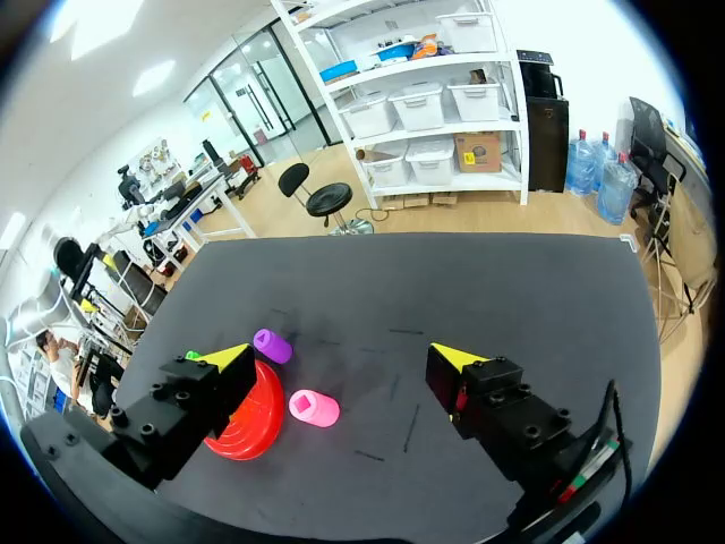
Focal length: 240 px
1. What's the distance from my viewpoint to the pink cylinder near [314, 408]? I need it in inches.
8.2 inches.
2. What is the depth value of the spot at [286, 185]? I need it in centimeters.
141.1 centimeters.
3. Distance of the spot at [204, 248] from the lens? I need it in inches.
29.5 inches.
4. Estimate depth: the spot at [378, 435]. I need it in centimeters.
21.1 centimeters.
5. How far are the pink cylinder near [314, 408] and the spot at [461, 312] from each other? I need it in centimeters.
20.7 centimeters.
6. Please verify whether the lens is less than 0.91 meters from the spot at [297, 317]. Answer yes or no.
Yes.
